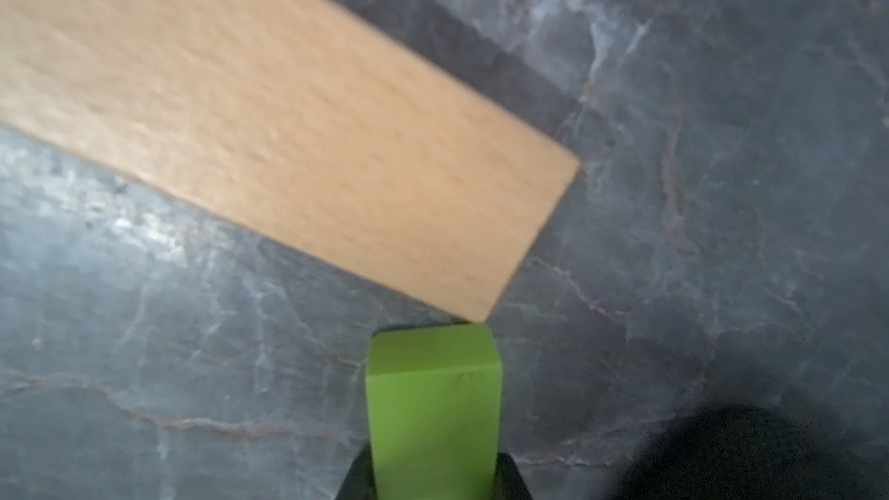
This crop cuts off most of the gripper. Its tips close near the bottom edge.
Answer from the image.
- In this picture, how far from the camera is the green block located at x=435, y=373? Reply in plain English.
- It's roughly 0.076 metres from the lens.
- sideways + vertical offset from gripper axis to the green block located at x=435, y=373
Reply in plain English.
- Adjust 0.001 metres left and 0.036 metres up.
